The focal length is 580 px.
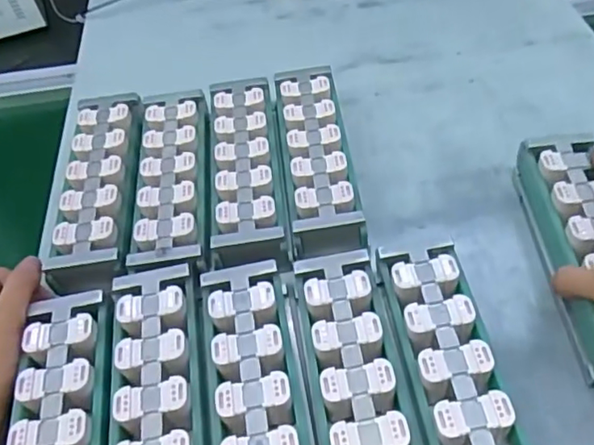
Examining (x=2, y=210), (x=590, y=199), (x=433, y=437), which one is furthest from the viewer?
(x=2, y=210)

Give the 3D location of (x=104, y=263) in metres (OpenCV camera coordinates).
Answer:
(-0.139, 0.029, 0.426)

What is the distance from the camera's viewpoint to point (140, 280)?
1.344ft

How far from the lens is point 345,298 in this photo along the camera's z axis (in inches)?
14.90

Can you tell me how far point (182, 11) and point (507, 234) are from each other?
481 mm

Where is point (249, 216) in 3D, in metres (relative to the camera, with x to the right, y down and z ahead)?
(-0.035, -0.005, 0.432)

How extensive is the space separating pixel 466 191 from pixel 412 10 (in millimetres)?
296

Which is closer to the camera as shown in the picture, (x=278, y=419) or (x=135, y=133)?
(x=278, y=419)

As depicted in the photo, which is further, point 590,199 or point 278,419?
point 590,199

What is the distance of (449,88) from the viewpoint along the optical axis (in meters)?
0.573

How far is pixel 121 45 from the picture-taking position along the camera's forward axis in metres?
0.667

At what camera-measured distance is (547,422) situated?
1.158 feet

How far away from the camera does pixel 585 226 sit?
0.388m

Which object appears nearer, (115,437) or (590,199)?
(115,437)

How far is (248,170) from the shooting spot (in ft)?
1.518

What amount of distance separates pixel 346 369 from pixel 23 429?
0.629 ft

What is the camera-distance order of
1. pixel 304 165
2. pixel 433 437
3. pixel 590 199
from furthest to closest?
pixel 304 165
pixel 590 199
pixel 433 437

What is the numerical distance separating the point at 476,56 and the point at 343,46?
142 mm

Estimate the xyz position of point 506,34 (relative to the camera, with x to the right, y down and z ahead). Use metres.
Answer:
(0.226, -0.204, 0.611)

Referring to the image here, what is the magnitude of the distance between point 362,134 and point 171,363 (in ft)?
0.908

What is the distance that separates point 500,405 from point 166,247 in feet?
0.816

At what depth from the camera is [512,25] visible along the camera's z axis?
2.029 feet

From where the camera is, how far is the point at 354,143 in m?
0.525
